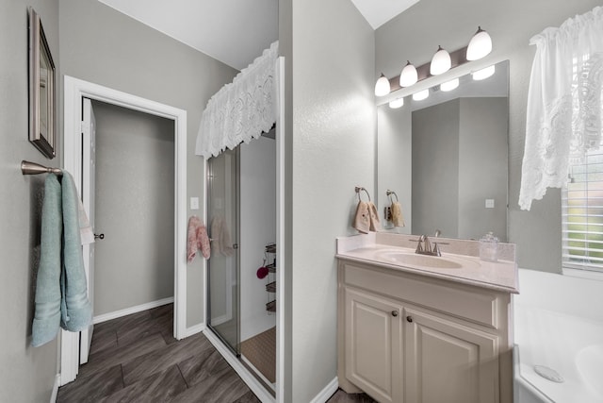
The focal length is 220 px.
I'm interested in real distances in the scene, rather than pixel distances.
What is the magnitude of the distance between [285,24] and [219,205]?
1.50 m

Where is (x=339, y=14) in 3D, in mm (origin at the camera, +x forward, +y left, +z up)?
(1521, -260, 1272)

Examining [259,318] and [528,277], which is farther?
[259,318]

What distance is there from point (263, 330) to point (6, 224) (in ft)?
6.10

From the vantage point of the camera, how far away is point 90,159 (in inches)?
67.7

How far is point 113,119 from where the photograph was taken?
7.89 ft

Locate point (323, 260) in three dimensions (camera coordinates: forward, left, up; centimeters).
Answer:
(139, -14, -37)

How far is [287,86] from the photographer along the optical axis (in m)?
1.24

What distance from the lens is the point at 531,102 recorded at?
3.88ft

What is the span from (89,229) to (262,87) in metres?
1.27

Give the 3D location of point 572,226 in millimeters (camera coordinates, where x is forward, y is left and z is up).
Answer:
(1108, -1345, -126)

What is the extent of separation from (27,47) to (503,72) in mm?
2297

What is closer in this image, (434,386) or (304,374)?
(434,386)

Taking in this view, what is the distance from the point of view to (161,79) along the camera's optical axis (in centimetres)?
197

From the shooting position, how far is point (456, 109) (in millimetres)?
1515

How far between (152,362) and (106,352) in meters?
0.45

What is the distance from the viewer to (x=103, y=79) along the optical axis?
5.47 feet

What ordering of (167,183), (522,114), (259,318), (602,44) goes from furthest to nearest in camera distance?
1. (167,183)
2. (259,318)
3. (522,114)
4. (602,44)

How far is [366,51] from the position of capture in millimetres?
1825

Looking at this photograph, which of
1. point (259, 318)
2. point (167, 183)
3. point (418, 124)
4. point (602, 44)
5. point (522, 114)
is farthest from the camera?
point (167, 183)

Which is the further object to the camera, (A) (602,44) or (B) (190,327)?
(B) (190,327)

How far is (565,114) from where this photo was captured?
105 cm

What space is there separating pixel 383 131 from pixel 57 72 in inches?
91.2
